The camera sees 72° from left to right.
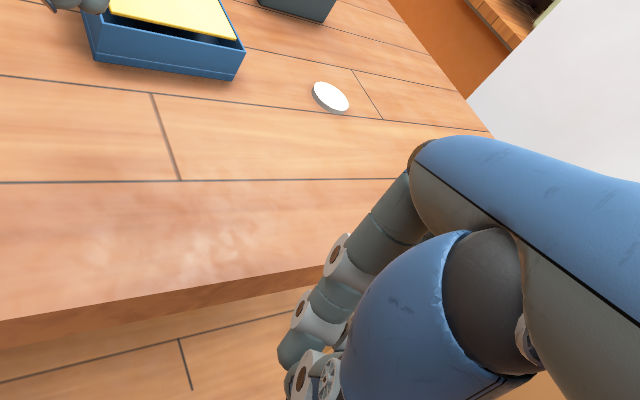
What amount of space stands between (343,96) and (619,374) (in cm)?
62.3

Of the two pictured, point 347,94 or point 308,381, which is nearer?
point 308,381

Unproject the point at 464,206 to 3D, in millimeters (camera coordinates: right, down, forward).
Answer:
(44, 2, 136)

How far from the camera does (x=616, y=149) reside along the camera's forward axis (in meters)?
0.90

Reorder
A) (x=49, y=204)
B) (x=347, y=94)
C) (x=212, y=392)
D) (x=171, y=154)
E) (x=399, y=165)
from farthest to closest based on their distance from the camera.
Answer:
(x=212, y=392)
(x=347, y=94)
(x=399, y=165)
(x=171, y=154)
(x=49, y=204)

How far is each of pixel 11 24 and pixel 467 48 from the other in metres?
2.17

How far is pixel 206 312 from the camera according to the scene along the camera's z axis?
1.17 meters

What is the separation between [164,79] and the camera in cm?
49.6

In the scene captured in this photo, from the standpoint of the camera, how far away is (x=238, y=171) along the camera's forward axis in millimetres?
467

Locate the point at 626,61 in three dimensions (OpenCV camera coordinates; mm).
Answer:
(614, -277, 883)

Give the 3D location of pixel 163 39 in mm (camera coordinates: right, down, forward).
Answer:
(-165, -170, 466)

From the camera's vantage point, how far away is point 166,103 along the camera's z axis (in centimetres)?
47.4

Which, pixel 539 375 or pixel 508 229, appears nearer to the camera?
pixel 508 229

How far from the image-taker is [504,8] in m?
2.24

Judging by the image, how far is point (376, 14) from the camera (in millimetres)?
1006

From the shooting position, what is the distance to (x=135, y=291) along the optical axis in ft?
1.09

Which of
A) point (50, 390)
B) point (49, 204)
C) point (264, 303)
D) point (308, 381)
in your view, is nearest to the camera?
point (308, 381)

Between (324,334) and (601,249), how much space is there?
18.1 cm

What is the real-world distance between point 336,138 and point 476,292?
50.9 centimetres

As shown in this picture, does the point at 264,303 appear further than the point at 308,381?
Yes

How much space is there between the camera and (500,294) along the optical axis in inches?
4.09

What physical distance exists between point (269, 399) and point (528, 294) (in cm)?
114.3

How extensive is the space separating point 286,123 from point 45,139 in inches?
10.80
